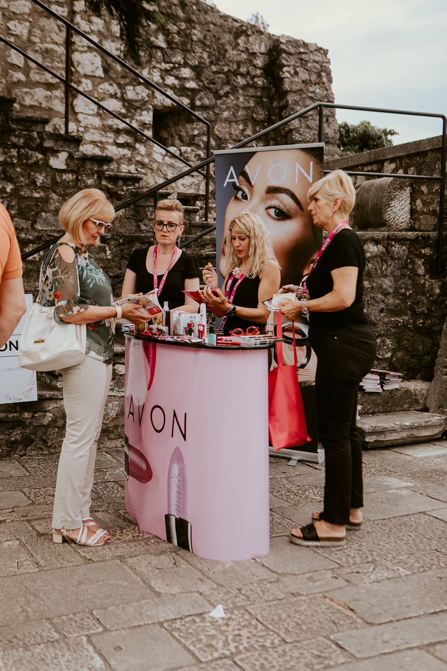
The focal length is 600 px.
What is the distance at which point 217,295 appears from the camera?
3195mm

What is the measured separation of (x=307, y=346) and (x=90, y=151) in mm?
4721

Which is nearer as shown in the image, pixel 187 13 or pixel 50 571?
pixel 50 571

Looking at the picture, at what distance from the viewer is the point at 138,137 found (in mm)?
7910

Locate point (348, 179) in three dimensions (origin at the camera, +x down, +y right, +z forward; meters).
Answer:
(-0.75, 0.60, 2.85)

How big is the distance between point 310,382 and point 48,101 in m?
5.17

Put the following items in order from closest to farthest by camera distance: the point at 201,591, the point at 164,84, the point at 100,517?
the point at 201,591, the point at 100,517, the point at 164,84

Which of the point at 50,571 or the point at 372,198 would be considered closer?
the point at 50,571

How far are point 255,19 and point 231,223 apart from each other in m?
9.50

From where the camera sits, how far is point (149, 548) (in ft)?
9.21

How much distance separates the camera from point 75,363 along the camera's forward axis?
271 centimetres

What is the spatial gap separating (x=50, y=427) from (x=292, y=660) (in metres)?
2.88

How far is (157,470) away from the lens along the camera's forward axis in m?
2.88

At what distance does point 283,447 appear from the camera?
2863 mm

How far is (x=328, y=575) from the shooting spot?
2535mm

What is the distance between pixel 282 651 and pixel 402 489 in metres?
1.92

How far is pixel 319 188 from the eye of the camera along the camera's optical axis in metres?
2.84

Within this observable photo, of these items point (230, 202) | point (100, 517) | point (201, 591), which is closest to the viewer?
point (201, 591)

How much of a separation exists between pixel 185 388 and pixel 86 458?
0.60 metres

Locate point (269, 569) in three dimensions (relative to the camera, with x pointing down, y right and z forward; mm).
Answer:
(1012, 200, 2580)

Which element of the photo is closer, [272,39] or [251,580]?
[251,580]

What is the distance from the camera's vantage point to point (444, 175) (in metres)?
5.28

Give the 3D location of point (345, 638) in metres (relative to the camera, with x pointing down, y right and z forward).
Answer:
(1.04, 0.42, 2.05)
